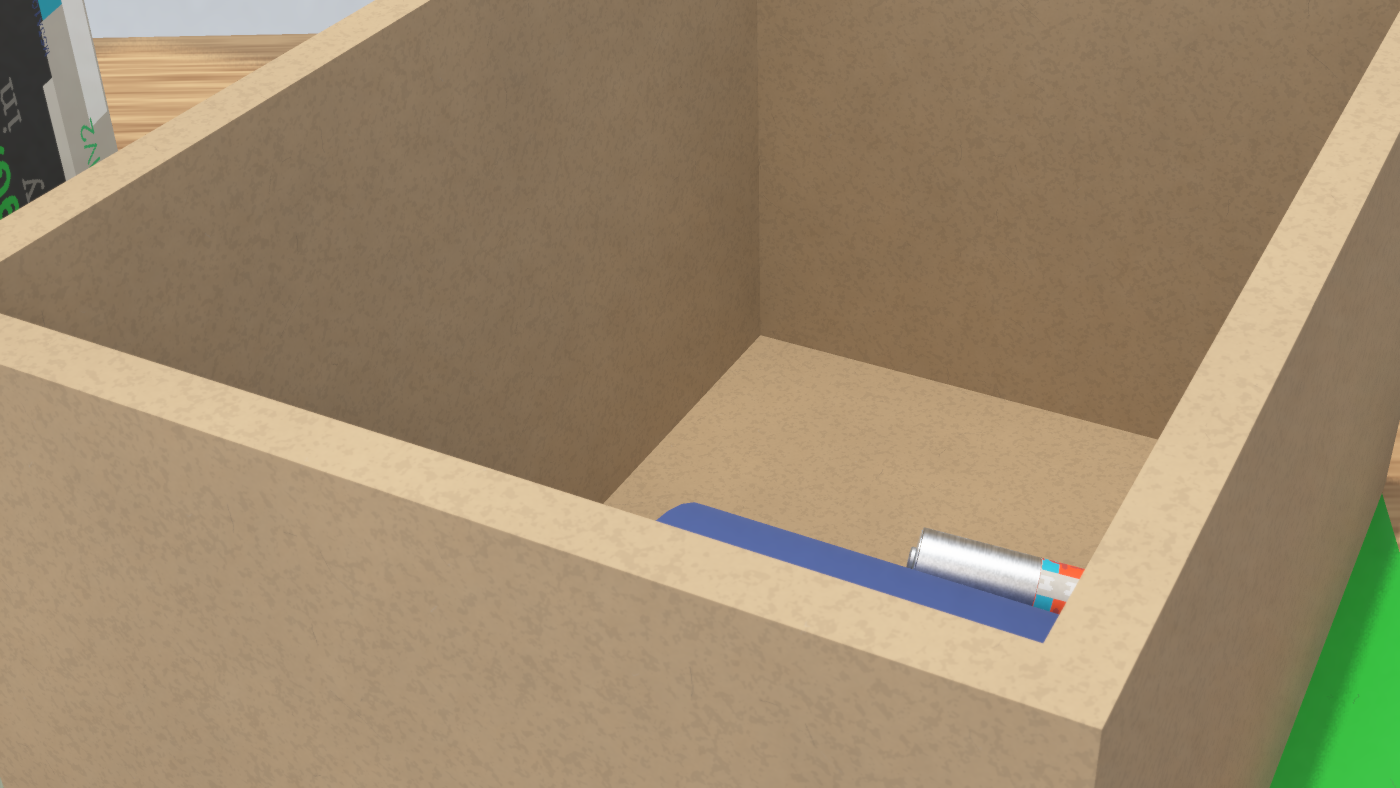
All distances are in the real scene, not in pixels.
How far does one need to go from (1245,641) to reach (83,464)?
18.7cm

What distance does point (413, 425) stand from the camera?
0.417 m

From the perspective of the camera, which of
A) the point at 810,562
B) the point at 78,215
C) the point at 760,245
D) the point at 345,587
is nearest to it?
the point at 345,587

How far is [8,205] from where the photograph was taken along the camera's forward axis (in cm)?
35.4

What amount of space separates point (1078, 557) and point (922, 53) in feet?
0.467

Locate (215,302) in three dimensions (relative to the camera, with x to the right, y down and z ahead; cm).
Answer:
(-9.1, -1.7, 34.5)

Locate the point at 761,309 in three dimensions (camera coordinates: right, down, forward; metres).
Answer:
(0.019, -0.026, 0.577)

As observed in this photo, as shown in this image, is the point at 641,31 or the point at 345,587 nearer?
the point at 345,587

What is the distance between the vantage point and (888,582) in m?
0.361

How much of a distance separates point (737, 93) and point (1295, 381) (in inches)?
10.65

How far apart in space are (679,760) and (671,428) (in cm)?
30.1

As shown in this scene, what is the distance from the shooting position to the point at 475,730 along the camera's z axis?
0.261m

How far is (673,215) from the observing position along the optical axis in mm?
507

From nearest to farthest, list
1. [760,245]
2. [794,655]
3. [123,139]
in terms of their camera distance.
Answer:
[794,655] → [760,245] → [123,139]

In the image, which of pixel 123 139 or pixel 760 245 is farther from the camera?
pixel 123 139

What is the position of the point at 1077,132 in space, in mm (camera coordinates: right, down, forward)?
(101, -70, 493)

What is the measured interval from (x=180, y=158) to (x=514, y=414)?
145 millimetres

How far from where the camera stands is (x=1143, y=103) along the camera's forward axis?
48.0cm

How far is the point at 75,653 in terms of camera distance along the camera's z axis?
0.998 feet

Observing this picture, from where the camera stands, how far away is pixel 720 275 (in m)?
0.544

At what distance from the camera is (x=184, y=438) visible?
258mm

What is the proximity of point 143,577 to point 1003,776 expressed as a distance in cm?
13.9

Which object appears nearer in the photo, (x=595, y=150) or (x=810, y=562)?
(x=810, y=562)
